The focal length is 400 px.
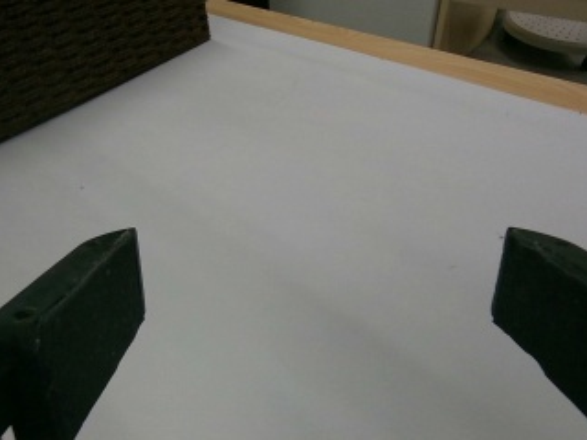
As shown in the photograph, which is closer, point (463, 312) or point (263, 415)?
point (263, 415)

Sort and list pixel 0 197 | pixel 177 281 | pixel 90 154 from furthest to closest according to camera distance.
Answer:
1. pixel 90 154
2. pixel 0 197
3. pixel 177 281

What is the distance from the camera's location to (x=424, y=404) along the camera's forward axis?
19.4cm

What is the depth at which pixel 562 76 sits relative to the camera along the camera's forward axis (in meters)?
1.46

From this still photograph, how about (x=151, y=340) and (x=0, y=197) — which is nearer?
(x=151, y=340)

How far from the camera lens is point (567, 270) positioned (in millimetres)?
78

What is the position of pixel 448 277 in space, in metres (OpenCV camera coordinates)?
(0.094, 0.035, 0.243)

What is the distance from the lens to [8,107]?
366 mm

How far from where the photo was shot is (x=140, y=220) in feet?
0.96

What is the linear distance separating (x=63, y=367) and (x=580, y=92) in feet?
1.59

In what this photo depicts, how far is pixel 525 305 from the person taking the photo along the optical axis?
8.8cm

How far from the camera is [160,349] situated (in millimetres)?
221

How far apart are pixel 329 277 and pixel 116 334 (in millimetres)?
178

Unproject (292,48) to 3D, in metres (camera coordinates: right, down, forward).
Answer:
(-0.001, -0.206, 0.478)

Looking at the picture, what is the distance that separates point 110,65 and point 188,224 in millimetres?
251

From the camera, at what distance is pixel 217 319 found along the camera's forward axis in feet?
0.76

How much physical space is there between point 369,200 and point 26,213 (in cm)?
26.6
